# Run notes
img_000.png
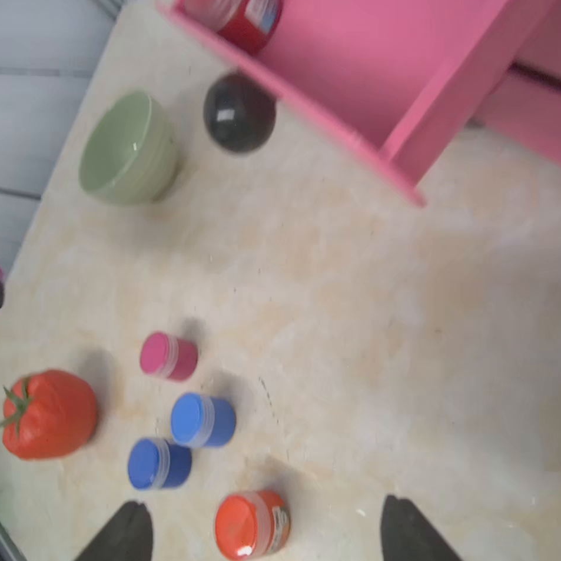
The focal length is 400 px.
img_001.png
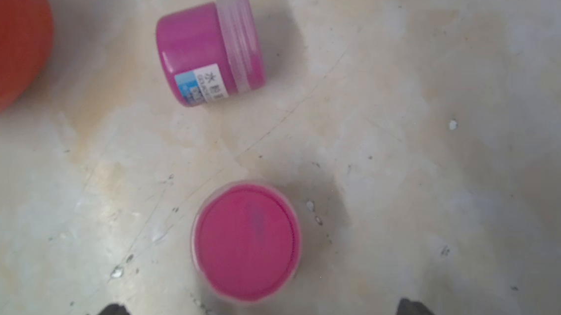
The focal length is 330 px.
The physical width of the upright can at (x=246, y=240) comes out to 0.031 m.
